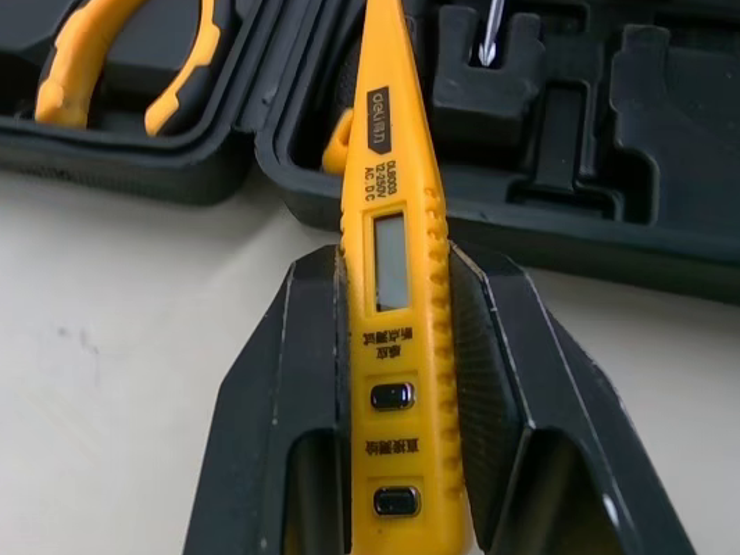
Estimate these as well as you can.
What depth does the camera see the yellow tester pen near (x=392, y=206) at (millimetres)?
95 millimeters

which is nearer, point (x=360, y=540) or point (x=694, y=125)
point (x=360, y=540)

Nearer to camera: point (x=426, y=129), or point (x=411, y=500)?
point (x=411, y=500)

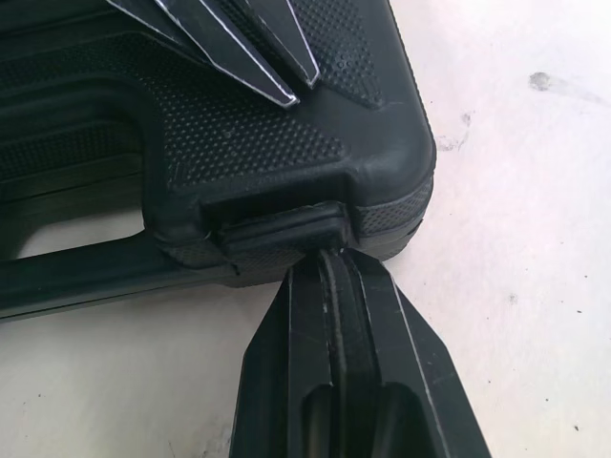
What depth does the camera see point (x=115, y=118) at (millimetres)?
102 millimeters

